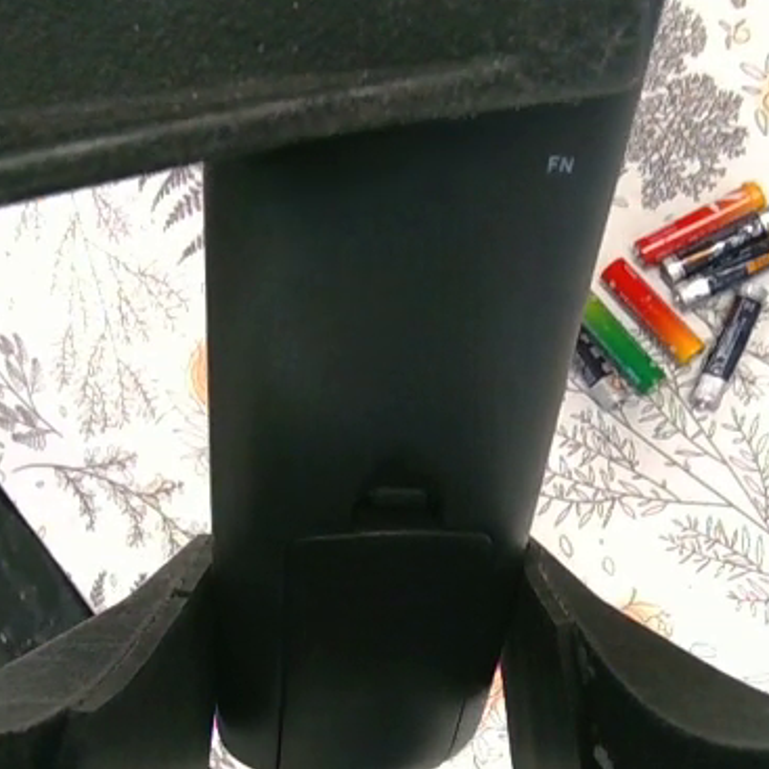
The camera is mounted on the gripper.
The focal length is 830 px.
| battery cover (x, y) | (384, 638) |
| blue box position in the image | no blue box in this image |
